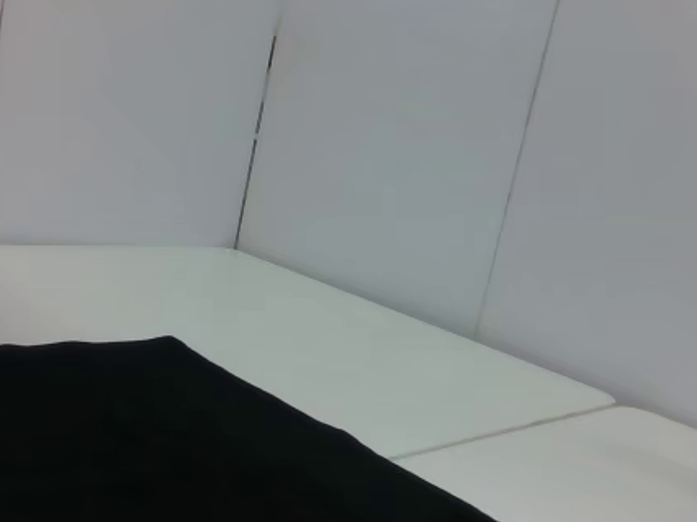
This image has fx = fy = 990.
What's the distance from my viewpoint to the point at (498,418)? I'd estimate 850 millimetres.
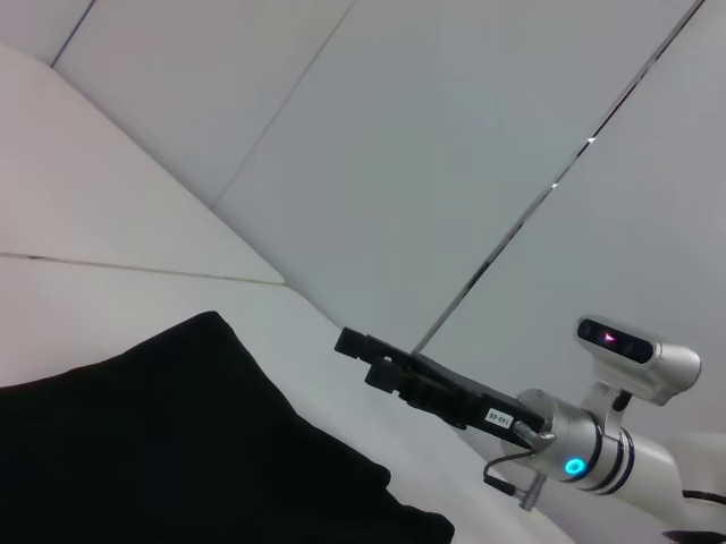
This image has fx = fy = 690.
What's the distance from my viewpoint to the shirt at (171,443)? I'd estimate 429 millimetres.
